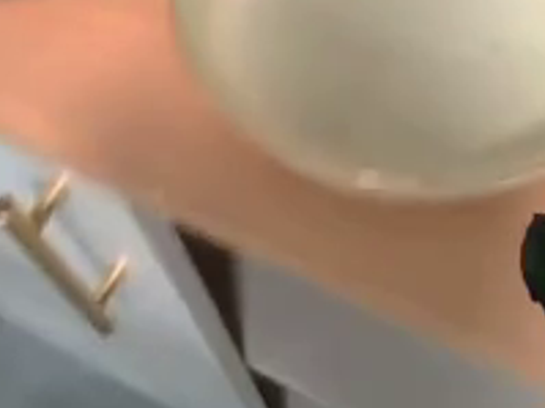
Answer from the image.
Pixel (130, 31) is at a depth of 287 mm.
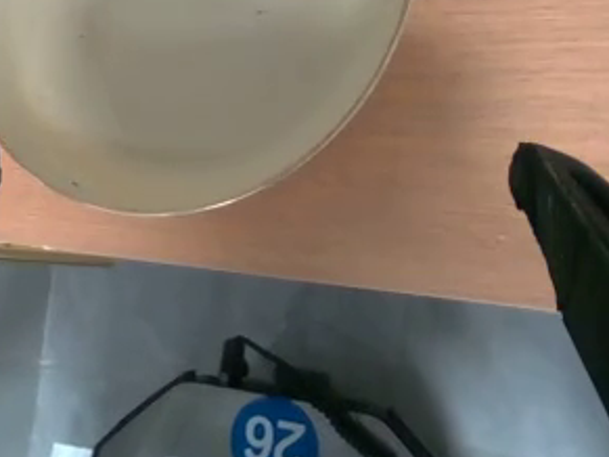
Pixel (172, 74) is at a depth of 215 mm.
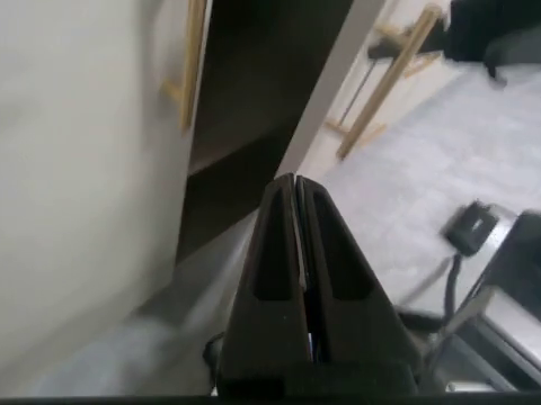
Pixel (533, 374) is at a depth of 372 mm.
